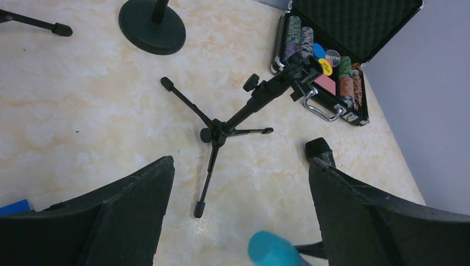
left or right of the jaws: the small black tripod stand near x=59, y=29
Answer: left
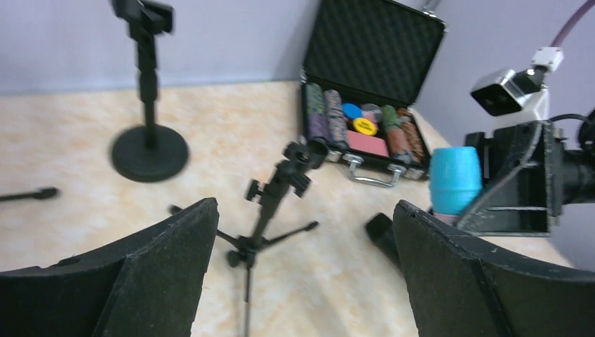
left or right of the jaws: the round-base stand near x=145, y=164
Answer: left
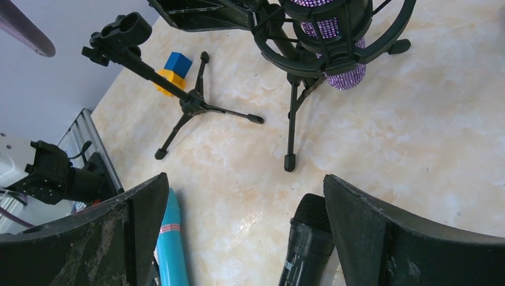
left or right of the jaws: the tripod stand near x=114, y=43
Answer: left
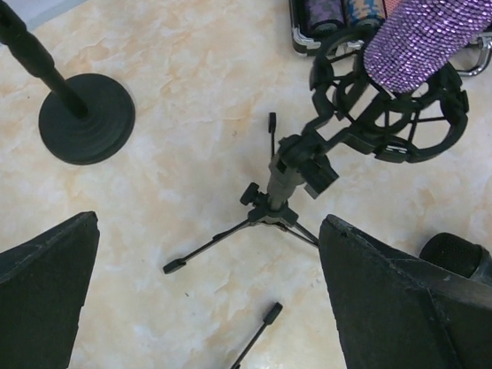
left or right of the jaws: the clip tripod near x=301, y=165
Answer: right
